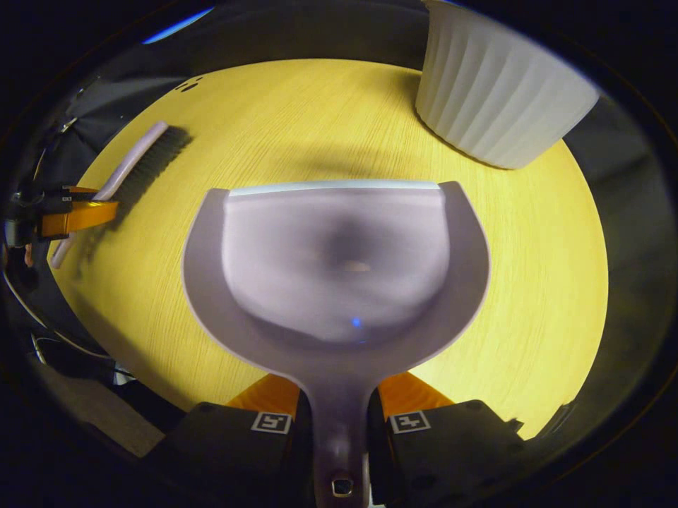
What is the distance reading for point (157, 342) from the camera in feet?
0.481

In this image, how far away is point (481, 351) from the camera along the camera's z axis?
0.146 m

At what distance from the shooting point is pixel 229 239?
0.163 metres

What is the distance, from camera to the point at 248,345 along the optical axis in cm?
11.8

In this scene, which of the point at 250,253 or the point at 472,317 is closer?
the point at 472,317

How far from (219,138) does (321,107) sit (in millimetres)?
133

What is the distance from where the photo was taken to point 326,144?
206 millimetres

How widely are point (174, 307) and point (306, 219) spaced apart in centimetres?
15.0

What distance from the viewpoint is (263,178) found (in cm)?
19.5

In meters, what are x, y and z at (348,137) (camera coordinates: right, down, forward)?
(0.010, -0.138, 0.208)

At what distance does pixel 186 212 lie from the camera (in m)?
0.185

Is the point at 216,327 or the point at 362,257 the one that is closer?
the point at 216,327

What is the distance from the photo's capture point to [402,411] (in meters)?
0.071

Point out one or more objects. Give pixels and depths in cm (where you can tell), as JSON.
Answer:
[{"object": "dustpan", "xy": [337, 261], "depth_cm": 16.0}, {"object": "ribbed white garbage bin", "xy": [498, 98]}]

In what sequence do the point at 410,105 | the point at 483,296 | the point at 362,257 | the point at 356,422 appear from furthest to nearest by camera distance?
the point at 410,105 > the point at 362,257 > the point at 483,296 > the point at 356,422

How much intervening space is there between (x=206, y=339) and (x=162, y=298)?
6.7 cm

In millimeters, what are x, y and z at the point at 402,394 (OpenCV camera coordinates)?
(30, 76, 85)

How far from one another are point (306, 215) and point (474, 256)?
0.123 m
